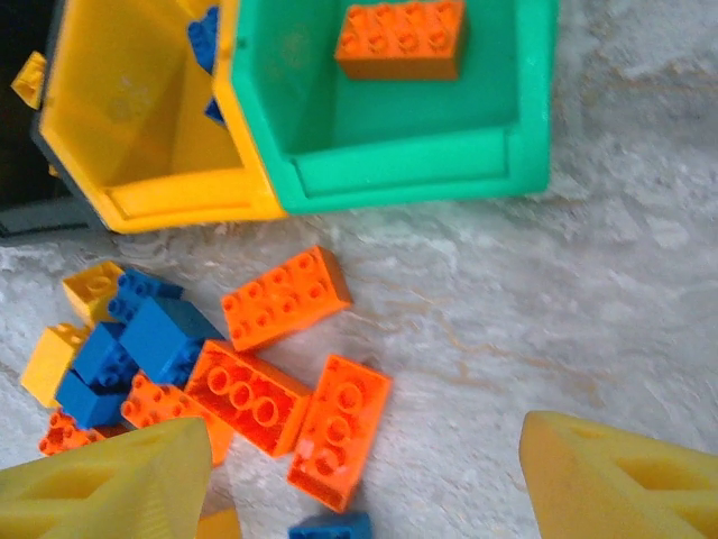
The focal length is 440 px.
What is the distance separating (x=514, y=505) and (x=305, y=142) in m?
0.187

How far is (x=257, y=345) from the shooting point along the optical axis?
0.733 feet

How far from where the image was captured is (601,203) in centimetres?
19.0

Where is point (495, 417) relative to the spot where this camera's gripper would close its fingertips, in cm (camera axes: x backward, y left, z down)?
(-9.6, -5.7, 2.8)

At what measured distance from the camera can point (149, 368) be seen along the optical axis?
22.9 cm

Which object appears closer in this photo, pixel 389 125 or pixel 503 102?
pixel 503 102

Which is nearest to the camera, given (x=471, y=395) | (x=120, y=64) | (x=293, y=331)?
(x=471, y=395)

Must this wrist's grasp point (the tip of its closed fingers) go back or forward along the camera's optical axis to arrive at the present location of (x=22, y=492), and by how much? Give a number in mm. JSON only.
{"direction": "back", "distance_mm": 30}

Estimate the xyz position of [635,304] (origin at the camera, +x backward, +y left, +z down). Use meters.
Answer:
(-0.177, -0.112, 0.014)

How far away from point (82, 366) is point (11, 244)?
12.3 centimetres

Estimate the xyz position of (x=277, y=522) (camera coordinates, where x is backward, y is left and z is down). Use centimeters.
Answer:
(-21.9, 4.2, 12.7)

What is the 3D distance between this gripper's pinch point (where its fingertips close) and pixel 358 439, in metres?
0.115

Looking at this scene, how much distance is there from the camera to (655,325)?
173 millimetres

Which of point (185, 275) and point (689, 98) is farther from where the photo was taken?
point (185, 275)

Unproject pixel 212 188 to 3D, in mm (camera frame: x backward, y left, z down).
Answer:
(-223, 75, -42)

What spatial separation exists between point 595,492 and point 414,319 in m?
0.147

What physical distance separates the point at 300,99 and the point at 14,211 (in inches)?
8.53

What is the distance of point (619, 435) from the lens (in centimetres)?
7.7

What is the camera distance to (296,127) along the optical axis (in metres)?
0.207

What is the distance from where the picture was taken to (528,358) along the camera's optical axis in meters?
0.189

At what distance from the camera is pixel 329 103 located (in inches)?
9.50

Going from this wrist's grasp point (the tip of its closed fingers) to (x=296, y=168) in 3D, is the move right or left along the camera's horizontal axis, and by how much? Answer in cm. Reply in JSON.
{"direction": "left", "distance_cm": 3.0}

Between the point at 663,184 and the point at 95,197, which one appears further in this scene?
the point at 95,197

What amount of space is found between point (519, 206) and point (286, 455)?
169 mm

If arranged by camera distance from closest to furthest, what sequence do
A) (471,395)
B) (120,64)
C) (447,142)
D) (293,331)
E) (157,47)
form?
(447,142), (471,395), (293,331), (120,64), (157,47)

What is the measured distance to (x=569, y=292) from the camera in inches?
7.39

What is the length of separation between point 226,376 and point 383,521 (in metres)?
0.104
